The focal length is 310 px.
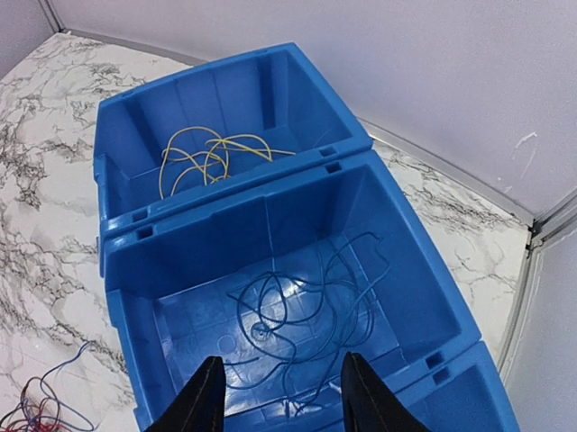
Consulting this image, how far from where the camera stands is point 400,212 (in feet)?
0.639

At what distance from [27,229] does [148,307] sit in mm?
229

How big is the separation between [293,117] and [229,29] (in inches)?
7.40

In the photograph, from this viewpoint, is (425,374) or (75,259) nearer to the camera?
(425,374)

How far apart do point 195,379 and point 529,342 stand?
38.2 cm

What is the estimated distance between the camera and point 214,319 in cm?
26.8

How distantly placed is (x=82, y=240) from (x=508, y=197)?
539 millimetres

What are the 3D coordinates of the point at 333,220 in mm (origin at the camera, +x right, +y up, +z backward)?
(46, -6, -272)

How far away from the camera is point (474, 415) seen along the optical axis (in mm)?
148

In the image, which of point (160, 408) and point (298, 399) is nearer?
point (160, 408)

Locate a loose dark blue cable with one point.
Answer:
(306, 305)

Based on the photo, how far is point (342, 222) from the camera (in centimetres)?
28.4

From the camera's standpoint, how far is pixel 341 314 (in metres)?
0.269

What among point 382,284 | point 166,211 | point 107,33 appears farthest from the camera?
point 107,33

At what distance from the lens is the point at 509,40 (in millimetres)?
202

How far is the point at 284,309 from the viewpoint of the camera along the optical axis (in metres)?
0.273

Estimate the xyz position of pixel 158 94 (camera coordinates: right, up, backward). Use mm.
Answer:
(-117, 114, -266)

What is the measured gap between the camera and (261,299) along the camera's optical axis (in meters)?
0.276
